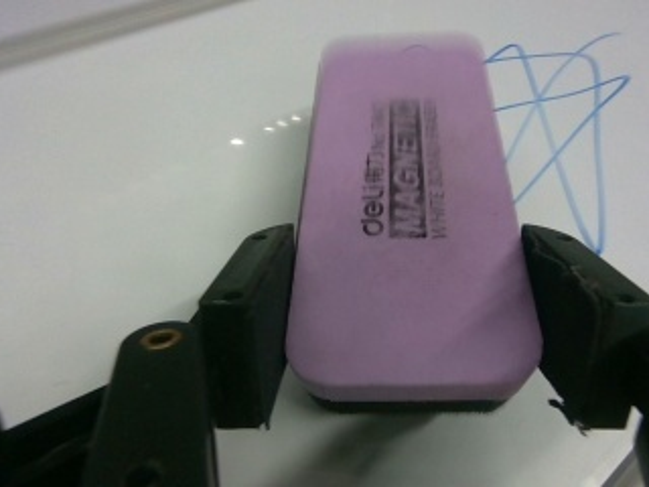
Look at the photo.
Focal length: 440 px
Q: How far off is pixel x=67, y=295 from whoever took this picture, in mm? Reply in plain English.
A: The distance between the lens and pixel x=67, y=295 is 136 mm.
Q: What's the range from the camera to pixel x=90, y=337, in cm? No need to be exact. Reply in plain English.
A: Relative to the camera, pixel x=90, y=337 sits at a depth of 13 cm.
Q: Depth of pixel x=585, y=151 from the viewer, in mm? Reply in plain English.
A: The distance between the lens and pixel x=585, y=151 is 174 mm.
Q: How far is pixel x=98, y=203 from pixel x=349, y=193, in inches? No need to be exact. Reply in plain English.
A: In the real scene, pixel x=98, y=203 and pixel x=349, y=193 are separated by 4 in, point to point.
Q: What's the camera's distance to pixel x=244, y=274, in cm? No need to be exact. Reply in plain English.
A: Pixel x=244, y=274 has a depth from the camera of 8 cm.
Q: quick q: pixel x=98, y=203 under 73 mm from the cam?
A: no
